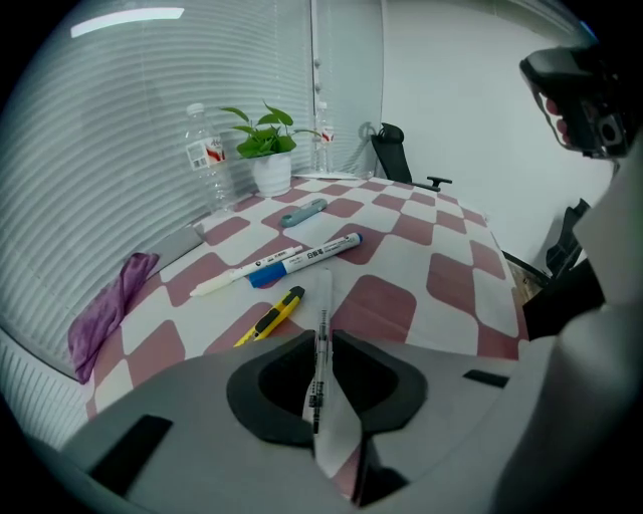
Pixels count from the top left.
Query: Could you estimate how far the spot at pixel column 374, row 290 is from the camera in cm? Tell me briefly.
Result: I'd estimate 14.8 centimeters.
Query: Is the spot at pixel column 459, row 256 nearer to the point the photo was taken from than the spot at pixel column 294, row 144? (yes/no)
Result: Yes
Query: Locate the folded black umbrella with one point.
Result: I'd need a view that shows the folded black umbrella, and this one doesn't.
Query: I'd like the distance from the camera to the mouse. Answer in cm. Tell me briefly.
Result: No mouse in view, so I can't say.
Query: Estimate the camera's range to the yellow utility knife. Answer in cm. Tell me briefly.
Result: 12.1 centimeters or so.
